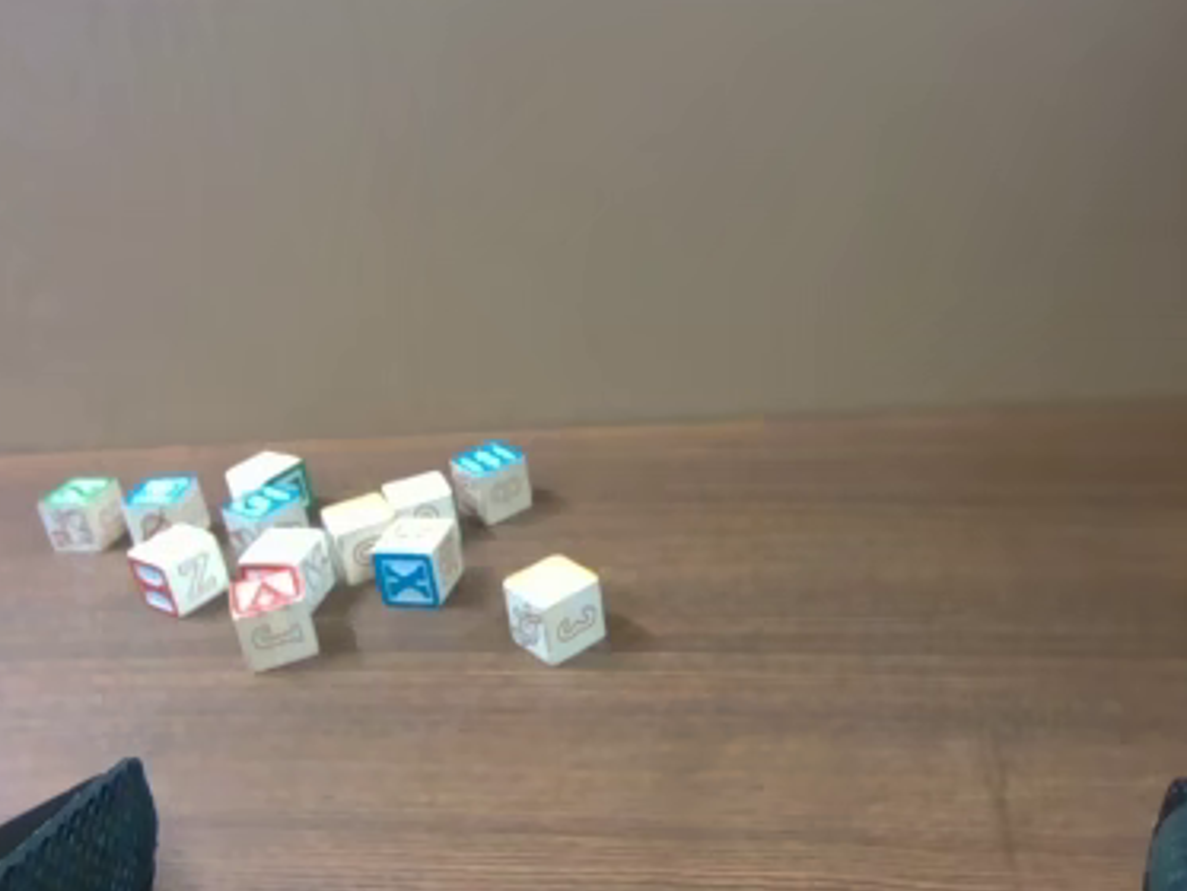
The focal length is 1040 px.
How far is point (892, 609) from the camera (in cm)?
43.4
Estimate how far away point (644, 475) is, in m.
0.569
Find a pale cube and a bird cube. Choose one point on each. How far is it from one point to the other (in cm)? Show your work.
Pale cube: at (354, 520), depth ≈ 48.6 cm
Bird cube: at (418, 552), depth ≈ 45.7 cm
Gap in the image plane ≈ 3.8 cm
Depth gap = 48.6 - 45.7 = 2.9 cm
Distance = √(gap in the image plane² + depth gap²) = √(3.8² + 2.9²) = 4.8 cm
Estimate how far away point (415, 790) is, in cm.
36.0
